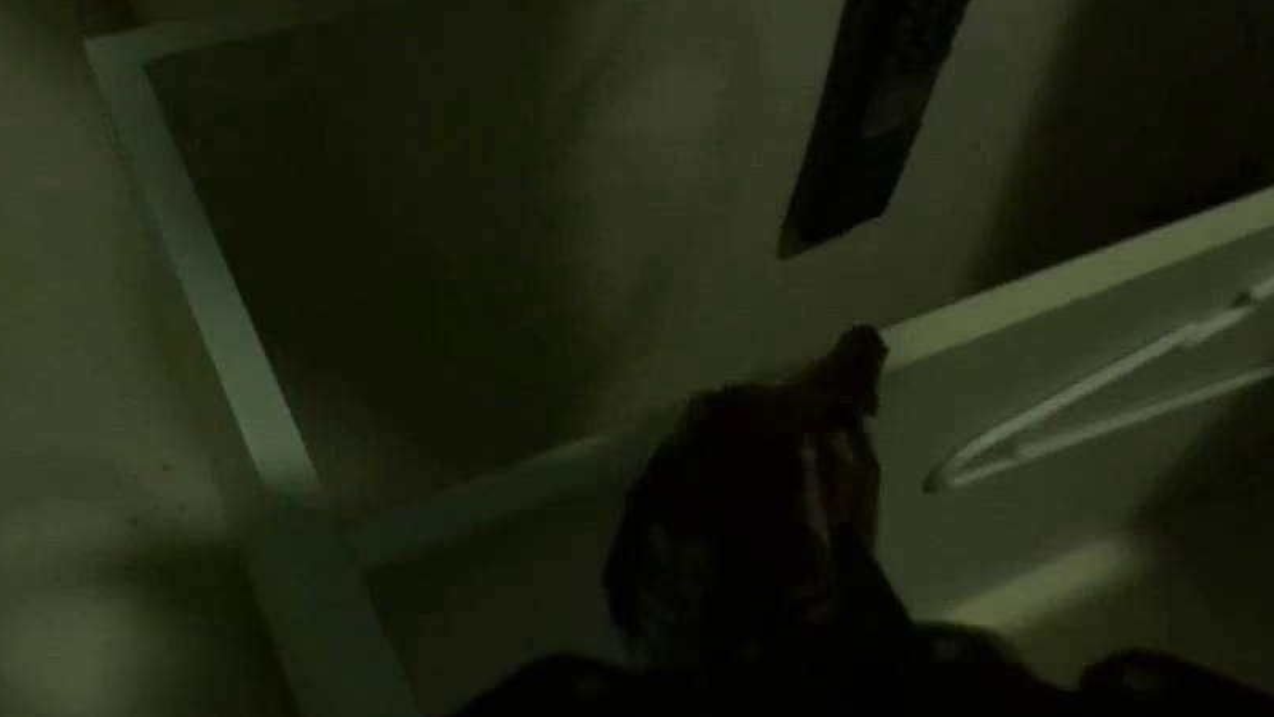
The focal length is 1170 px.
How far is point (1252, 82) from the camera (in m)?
0.721
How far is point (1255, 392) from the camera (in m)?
0.593
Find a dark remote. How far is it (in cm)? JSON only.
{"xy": [899, 63], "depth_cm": 49.4}
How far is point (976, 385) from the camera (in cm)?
37.5
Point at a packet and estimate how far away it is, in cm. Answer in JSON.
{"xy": [716, 526], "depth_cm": 15.2}
